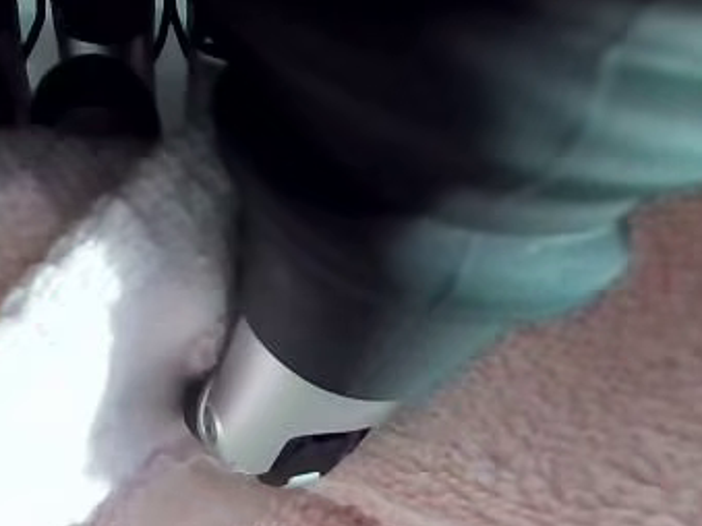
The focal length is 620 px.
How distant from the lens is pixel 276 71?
70 mm

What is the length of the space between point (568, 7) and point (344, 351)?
42 millimetres

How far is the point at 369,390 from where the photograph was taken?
74 millimetres

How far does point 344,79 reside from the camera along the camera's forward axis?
2.60 inches

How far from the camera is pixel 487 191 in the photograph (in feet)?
0.227

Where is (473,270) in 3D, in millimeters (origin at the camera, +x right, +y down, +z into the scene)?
(14, 1, 76)

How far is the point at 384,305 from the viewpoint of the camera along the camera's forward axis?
0.078m

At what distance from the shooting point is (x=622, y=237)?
85 mm

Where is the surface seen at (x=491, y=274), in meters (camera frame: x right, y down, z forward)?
(0.016, 0.001, 0.077)

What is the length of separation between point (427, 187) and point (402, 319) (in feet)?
0.058

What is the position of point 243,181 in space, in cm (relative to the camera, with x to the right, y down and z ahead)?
(-1.4, -1.0, 7.7)

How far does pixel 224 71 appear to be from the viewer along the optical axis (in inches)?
3.16

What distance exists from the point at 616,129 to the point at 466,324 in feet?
0.092

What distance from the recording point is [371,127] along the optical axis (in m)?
0.068

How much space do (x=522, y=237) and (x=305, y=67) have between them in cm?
3.2

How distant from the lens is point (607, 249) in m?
0.082
